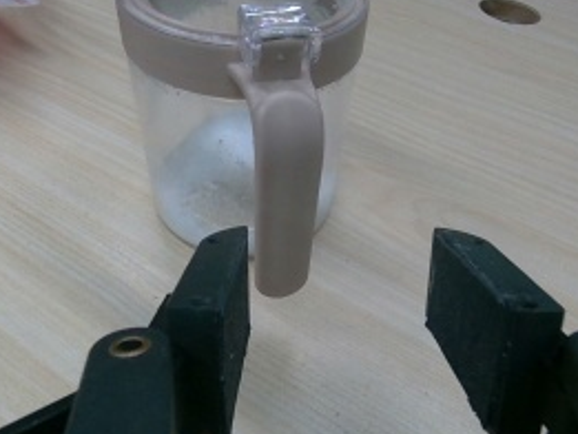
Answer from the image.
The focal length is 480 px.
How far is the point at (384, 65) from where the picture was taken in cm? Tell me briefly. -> 31.3 centimeters.
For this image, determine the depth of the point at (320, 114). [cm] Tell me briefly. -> Looks like 11.9 centimeters.
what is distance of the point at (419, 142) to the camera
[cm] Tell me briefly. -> Estimated at 25.9 centimeters.
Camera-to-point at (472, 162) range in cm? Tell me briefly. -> Close to 25.0 centimeters.
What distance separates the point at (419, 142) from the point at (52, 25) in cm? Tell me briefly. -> That's roughly 24.4 centimeters.
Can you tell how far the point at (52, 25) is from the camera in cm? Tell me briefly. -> I'd estimate 31.5 centimeters.
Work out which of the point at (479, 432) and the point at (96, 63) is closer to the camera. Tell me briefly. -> It looks like the point at (479, 432) is nearer.
